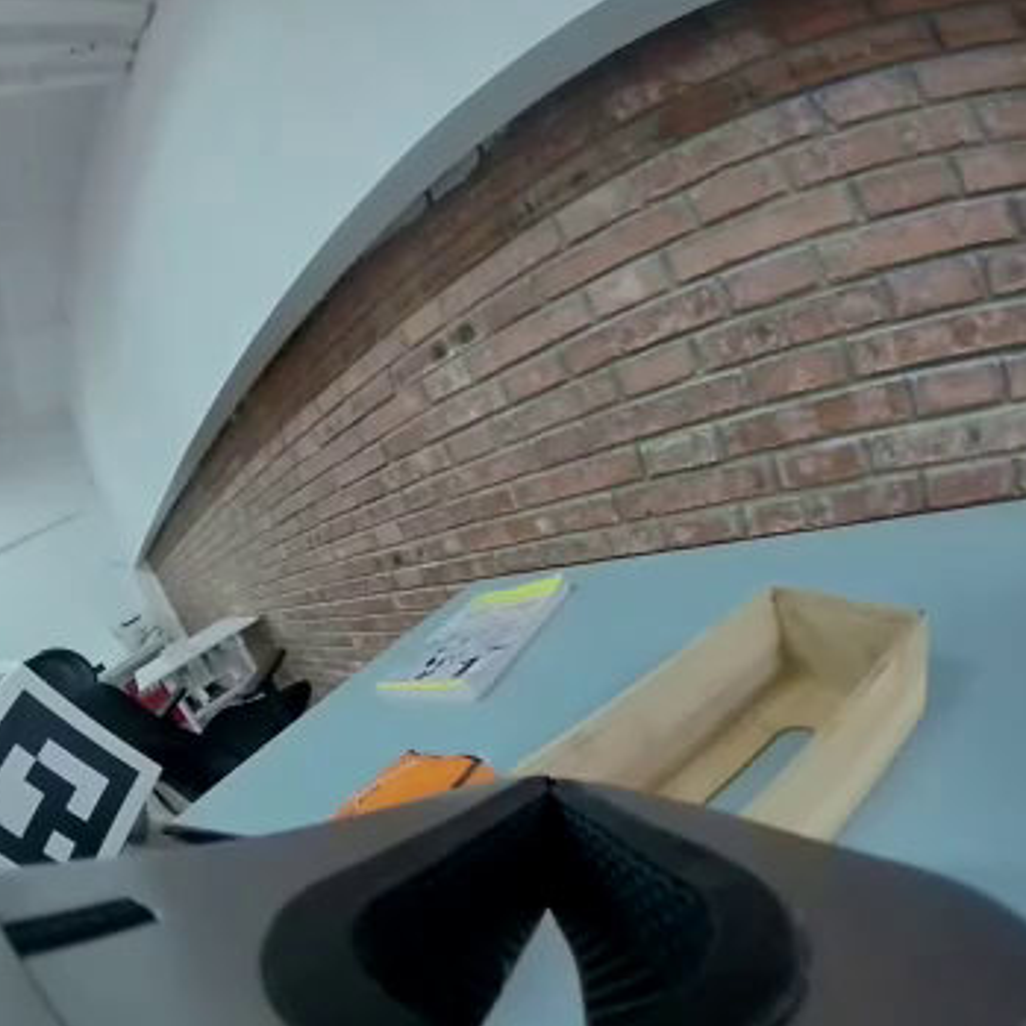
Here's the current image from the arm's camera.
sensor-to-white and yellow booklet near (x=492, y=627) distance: 0.61 metres
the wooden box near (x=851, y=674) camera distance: 0.27 metres
